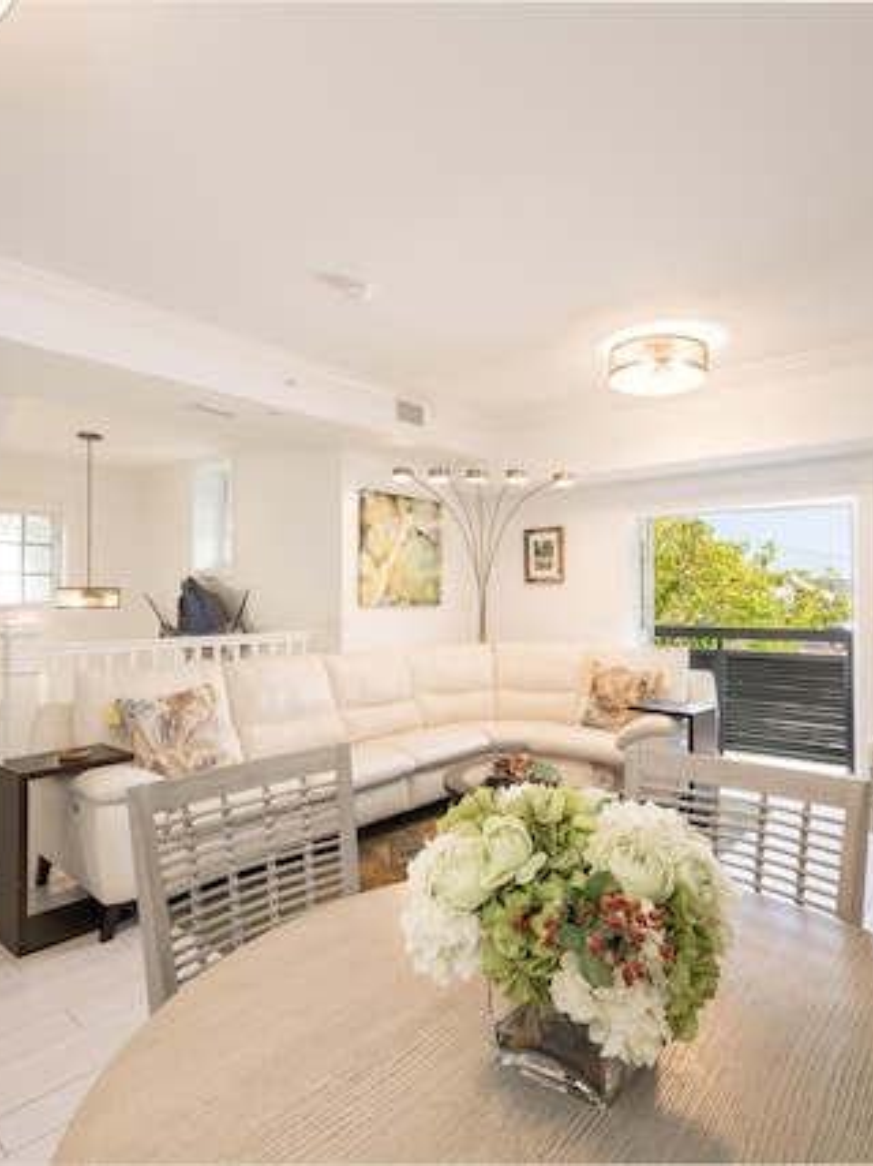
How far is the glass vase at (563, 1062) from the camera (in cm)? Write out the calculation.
Edges: (496, 1022), (625, 1087)
Actual size ~ 16.9 cm
Size in pixels = sqrt((625 - 496)**2 + (1087 - 1022)**2) = 144 px
Focal length ~ 720 px
Distance from the camera = focal length * actual size / size in pixels = 720 * 16.9 / 144 = 84.5 cm
